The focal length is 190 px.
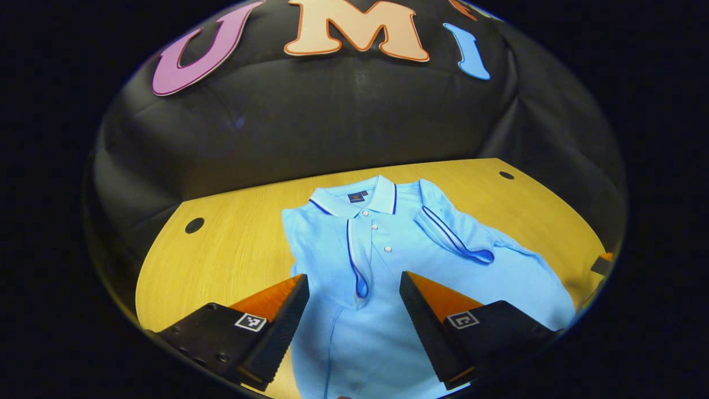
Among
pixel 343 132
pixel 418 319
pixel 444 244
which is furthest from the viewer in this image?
pixel 343 132

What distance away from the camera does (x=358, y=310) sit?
5.93 inches

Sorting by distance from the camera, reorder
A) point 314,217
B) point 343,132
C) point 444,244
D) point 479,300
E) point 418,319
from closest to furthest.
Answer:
point 418,319, point 479,300, point 444,244, point 314,217, point 343,132

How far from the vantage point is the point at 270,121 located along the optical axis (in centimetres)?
31.6

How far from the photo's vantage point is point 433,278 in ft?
0.58

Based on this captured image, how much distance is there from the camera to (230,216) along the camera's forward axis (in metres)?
0.30

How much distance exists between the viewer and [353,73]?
0.973 ft

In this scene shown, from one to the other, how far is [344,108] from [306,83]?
0.10m

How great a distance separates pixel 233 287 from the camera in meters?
0.17

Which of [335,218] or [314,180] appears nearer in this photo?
[335,218]

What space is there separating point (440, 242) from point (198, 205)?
21.04 inches

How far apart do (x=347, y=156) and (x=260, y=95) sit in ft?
0.84

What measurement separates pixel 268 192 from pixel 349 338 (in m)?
0.36

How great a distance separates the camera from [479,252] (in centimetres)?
18.6

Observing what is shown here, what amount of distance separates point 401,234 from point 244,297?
0.751 ft

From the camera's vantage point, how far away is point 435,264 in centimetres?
19.4

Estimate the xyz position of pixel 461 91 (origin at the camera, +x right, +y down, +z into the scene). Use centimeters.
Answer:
(30.5, -35.2, 36.6)

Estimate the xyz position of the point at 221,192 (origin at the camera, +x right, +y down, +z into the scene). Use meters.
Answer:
(-0.340, -0.024, 0.379)

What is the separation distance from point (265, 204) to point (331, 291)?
9.85 inches

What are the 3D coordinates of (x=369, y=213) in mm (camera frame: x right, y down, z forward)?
(23, 25, 291)

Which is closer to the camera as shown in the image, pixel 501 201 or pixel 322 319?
pixel 322 319

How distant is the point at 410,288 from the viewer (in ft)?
0.39

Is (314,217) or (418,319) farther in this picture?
(314,217)
